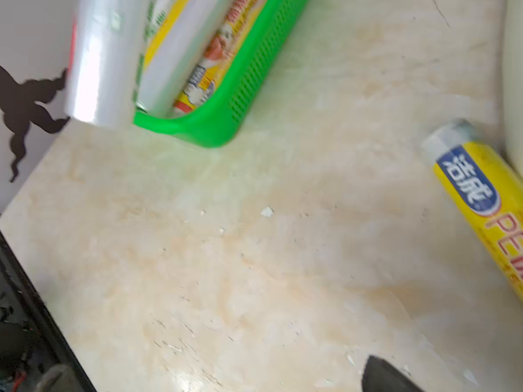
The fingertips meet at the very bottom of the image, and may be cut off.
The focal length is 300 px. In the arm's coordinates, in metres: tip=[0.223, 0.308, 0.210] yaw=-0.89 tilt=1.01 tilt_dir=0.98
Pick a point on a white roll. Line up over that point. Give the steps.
White roll: at (179, 53)
Going straight down, the gripper lands at: (315, 378)
Offset right in the image ≈ -0.099 m
Offset up in the image ≈ 0.317 m
Image right, in the arm's axes = (cos(yaw), sin(yaw)) = (cos(-0.89), sin(-0.89)) = (0.629, -0.777)
Image up, in the arm's axes = (-sin(yaw), cos(yaw)) = (0.777, 0.629)
Move = offset right * image right + offset up * image up = -0.099 * (0.629, -0.777) + 0.317 * (0.777, 0.629) = (0.184, 0.276) m
New position = tip + move = (0.223, 0.308) + (0.184, 0.276) = (0.407, 0.584) m
Length of the move = sqrt(0.184^2 + 0.276^2) = 0.332 m
Lined up before the move (within 0.02 m)? 0.332 >= 0.02, so no
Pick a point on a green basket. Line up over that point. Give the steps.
Green basket: at (208, 127)
Going straight down, the gripper lands at: (315, 378)
Offset right in the image ≈ -0.070 m
Offset up in the image ≈ 0.222 m
Image right, in the arm's axes = (cos(yaw), sin(yaw)) = (cos(-0.89), sin(-0.89)) = (0.629, -0.777)
Image up, in the arm's axes = (-sin(yaw), cos(yaw)) = (0.777, 0.629)
Move = offset right * image right + offset up * image up = -0.070 * (0.629, -0.777) + 0.222 * (0.777, 0.629) = (0.128, 0.194) m
New position = tip + move = (0.223, 0.308) + (0.128, 0.194) = (0.351, 0.502) m
Length of the move = sqrt(0.128^2 + 0.194^2) = 0.232 m
Lined up before the move (within 0.02 m)? 0.232 >= 0.02, so no
